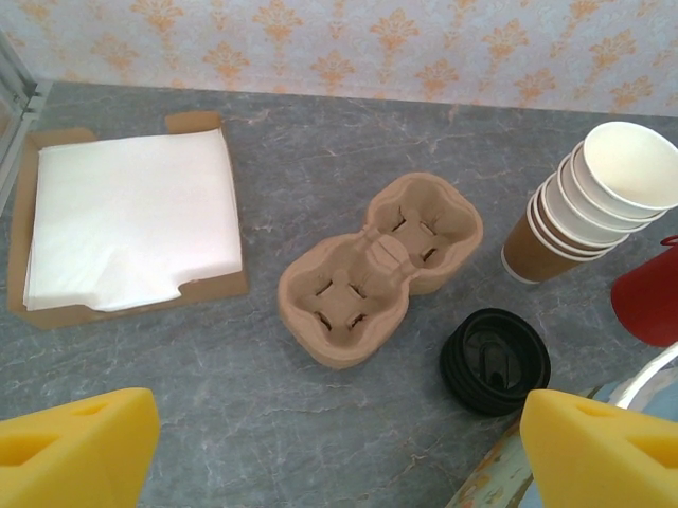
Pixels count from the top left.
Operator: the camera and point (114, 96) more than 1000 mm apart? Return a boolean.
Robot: False
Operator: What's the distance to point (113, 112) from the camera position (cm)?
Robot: 54.1
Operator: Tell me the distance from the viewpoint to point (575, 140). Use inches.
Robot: 23.3
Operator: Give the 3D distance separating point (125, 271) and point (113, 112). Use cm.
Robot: 25.7
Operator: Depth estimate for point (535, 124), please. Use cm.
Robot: 59.8
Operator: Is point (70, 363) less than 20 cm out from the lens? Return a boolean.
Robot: False
